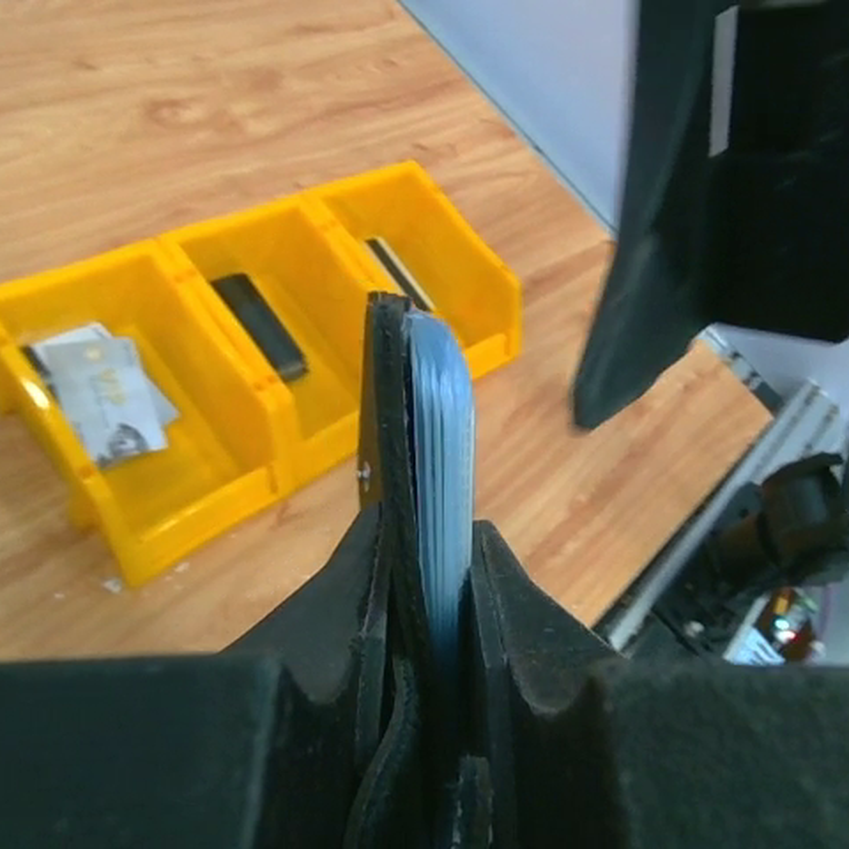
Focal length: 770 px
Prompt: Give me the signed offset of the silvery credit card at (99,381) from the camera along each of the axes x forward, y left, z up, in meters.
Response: (0.481, 0.217, 0.032)

